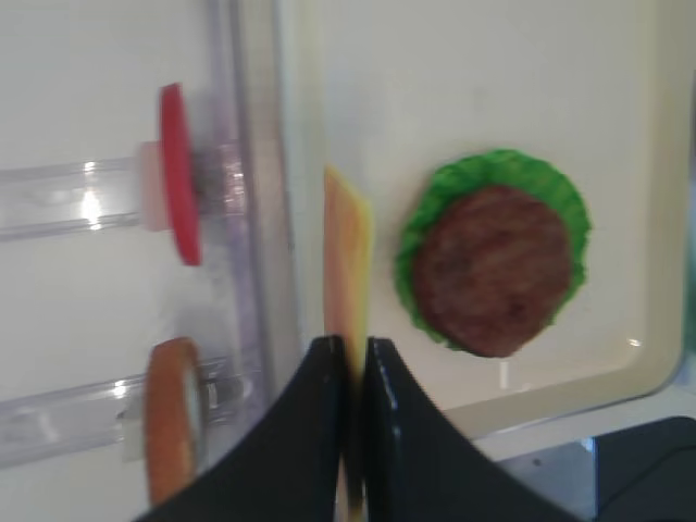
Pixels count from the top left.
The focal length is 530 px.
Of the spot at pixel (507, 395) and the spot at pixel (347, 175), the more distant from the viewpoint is the spot at pixel (507, 395).
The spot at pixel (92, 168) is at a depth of 27.2 centimeters.
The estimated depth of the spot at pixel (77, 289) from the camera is 27.7 centimeters.
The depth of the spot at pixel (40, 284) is 27.2 centimeters.
